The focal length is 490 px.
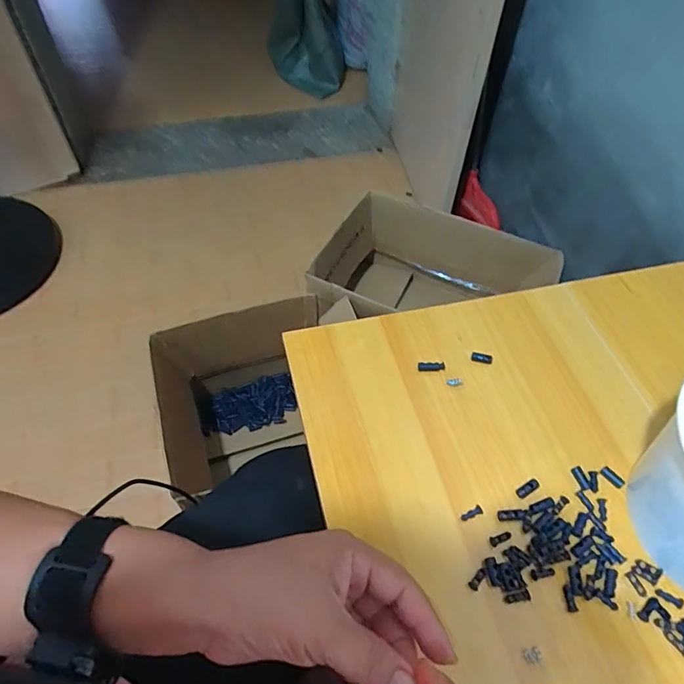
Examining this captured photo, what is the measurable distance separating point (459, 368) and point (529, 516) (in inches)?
5.34

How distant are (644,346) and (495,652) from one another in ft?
1.020

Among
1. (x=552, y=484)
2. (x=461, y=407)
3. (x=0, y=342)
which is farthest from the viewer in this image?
(x=0, y=342)

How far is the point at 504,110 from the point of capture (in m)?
1.029

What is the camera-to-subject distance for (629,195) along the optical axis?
2.461 ft

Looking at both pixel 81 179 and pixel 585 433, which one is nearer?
pixel 585 433

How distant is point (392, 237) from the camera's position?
3.621ft

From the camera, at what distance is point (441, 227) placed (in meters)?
1.059

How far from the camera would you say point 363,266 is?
1.101 meters

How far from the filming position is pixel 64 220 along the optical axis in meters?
1.265

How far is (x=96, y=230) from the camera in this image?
50.63 inches

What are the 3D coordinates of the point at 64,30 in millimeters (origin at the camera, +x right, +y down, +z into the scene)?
(-1167, -1311, 2057)

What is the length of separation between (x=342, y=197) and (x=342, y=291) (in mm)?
721

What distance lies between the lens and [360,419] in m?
0.405

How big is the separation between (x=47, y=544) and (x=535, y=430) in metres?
0.351

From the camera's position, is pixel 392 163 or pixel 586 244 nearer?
pixel 586 244

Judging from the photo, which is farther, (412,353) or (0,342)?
(0,342)

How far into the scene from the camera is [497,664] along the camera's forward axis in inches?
12.31

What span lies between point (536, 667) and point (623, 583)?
0.285 feet

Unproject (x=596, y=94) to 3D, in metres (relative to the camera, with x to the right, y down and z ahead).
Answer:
(0.416, -0.405, 0.799)

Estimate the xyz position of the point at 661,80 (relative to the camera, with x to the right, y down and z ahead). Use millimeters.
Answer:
(443, -363, 678)

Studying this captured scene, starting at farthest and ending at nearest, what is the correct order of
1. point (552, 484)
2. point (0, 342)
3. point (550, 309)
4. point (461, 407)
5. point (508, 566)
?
1. point (0, 342)
2. point (550, 309)
3. point (461, 407)
4. point (552, 484)
5. point (508, 566)

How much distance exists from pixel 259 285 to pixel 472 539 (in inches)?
45.84
